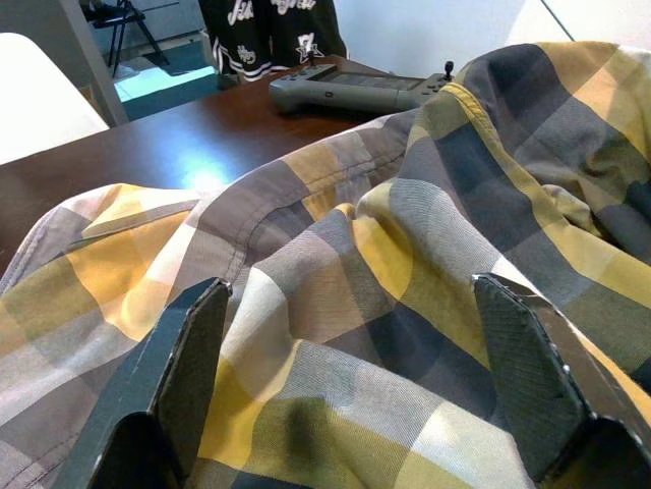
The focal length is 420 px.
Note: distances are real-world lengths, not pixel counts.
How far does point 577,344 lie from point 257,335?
121mm

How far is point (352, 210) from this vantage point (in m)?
0.24

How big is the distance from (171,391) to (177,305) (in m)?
0.02

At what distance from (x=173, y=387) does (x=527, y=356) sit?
2.69 inches

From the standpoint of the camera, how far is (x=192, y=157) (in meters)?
0.46

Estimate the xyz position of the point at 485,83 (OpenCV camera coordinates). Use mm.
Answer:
(97, -97, 256)

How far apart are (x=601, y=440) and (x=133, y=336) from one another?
196 millimetres

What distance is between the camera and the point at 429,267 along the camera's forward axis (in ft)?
0.63

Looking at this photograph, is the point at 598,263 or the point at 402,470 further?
the point at 598,263

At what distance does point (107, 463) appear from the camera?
0.06 metres

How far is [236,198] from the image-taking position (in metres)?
0.25

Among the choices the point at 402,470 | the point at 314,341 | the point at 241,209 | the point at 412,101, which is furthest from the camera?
the point at 412,101

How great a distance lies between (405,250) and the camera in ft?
0.69

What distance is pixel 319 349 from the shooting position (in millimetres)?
175

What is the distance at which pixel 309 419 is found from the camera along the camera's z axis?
0.15m

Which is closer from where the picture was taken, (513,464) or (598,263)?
(513,464)

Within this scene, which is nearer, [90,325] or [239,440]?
[239,440]

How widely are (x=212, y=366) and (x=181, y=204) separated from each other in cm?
19.4

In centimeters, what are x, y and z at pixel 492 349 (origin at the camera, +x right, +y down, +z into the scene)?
(4.0, 2.6, 10.1)

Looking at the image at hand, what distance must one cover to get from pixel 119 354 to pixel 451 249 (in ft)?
0.51

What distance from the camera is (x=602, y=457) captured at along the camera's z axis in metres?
0.07

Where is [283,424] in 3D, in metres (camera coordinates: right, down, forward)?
(-0.016, 0.065, 0.150)

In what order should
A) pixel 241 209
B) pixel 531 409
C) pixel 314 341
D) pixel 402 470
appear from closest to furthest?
pixel 531 409 → pixel 402 470 → pixel 314 341 → pixel 241 209
